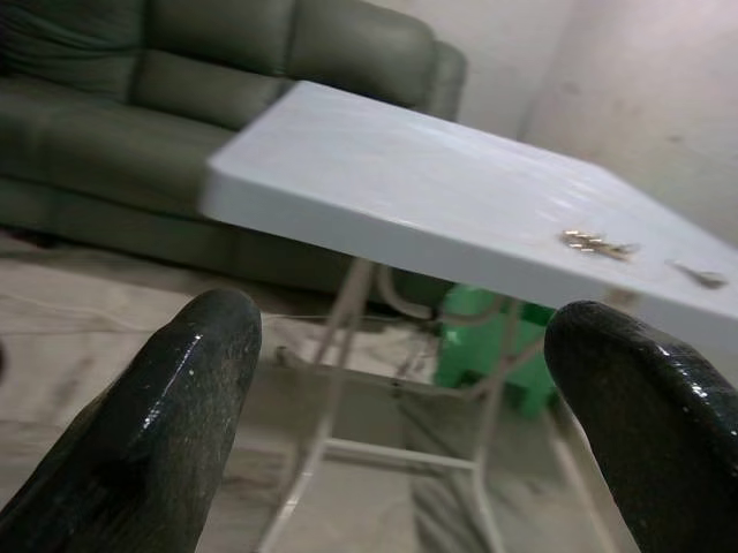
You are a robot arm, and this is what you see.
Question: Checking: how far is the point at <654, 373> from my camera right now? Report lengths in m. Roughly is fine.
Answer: 0.07 meters

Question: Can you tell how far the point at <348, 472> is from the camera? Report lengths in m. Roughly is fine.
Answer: 0.97 meters

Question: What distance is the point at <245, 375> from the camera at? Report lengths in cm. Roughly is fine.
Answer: 9 centimeters

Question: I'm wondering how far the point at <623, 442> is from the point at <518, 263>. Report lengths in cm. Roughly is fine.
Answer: 34 centimeters

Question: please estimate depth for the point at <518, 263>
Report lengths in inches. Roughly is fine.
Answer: 16 inches

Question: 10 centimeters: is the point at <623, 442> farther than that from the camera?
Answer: nope

